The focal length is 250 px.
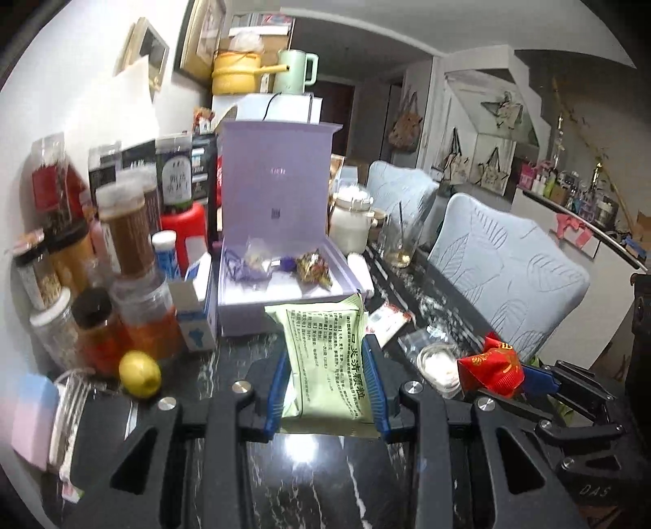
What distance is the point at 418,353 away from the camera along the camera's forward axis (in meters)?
0.351

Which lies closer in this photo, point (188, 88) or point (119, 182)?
point (119, 182)

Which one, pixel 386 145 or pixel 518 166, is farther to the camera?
pixel 386 145

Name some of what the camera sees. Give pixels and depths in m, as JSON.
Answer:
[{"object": "jars", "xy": [122, 228], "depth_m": 0.191}, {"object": "green sachet", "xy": [326, 358], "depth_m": 0.106}]

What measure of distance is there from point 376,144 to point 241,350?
3470 mm

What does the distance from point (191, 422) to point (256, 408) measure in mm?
23

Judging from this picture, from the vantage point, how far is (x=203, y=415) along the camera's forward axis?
65 millimetres

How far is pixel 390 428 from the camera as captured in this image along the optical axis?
6.3 cm

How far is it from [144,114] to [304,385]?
0.666m

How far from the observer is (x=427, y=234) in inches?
87.74

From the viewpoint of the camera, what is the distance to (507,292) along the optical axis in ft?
1.470

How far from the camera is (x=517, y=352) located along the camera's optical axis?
38.3 centimetres

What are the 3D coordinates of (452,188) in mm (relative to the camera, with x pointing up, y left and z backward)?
(814, -1199, -2024)

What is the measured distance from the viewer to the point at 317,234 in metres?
0.546

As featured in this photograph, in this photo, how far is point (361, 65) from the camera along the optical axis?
2.258m

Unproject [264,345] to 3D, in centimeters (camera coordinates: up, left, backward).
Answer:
(-9.8, 8.5, -33.4)

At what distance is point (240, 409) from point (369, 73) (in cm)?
379.6

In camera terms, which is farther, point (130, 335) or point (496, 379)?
point (130, 335)
